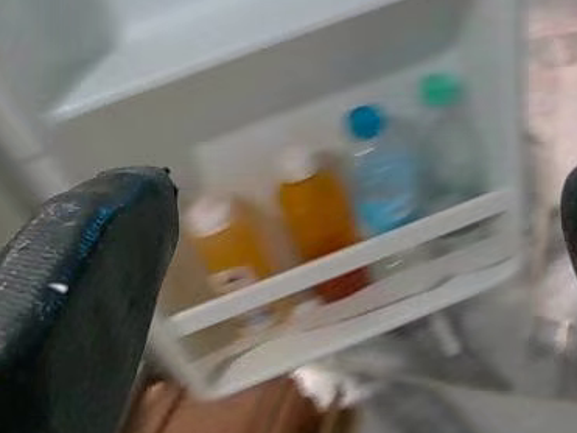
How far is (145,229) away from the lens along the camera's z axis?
0.088 metres

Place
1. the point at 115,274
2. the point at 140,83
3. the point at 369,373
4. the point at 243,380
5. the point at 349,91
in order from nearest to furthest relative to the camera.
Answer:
the point at 115,274
the point at 140,83
the point at 349,91
the point at 243,380
the point at 369,373

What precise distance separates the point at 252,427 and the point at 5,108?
0.467 meters

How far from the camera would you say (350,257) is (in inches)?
21.65

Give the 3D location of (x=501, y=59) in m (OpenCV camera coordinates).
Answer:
(0.165, -0.121, 0.475)

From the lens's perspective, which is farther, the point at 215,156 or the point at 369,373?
the point at 369,373

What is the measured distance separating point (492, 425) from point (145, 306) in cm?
84.0

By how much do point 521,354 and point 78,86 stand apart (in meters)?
0.716

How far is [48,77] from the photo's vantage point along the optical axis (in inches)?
15.91

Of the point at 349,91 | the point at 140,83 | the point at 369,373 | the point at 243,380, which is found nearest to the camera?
the point at 140,83

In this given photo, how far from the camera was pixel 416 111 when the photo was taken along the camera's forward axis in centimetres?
52.0

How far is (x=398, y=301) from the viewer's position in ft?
1.981

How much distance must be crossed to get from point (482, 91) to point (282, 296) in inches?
9.54

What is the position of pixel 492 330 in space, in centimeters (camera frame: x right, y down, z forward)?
(29.6, 16.6, 91.8)

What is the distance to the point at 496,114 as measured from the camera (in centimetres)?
51.6

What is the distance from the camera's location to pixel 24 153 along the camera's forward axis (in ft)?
1.307

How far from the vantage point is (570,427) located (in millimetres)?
813

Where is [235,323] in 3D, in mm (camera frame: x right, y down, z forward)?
(-47, 95, 587)

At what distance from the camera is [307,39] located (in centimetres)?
46.4

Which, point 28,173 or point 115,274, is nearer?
point 115,274

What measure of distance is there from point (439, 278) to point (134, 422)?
379mm

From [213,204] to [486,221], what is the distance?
0.802 feet

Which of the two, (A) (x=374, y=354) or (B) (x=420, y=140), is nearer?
(B) (x=420, y=140)
